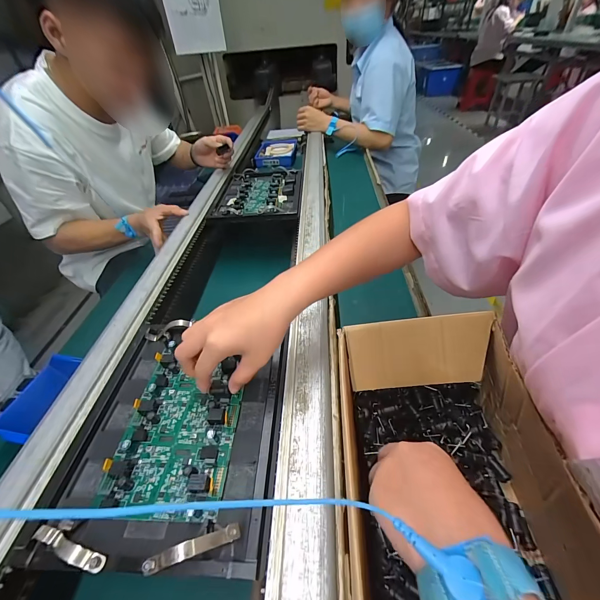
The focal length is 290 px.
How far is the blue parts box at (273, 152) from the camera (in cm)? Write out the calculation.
Endpoints: (255, 154), (296, 154)
Real span ≈ 16.7 cm
Span in pixels = 296 − 255 = 41 px
Distance = focal length × real span / span in pixels = 290 × 16.7 / 41 = 118.1 cm
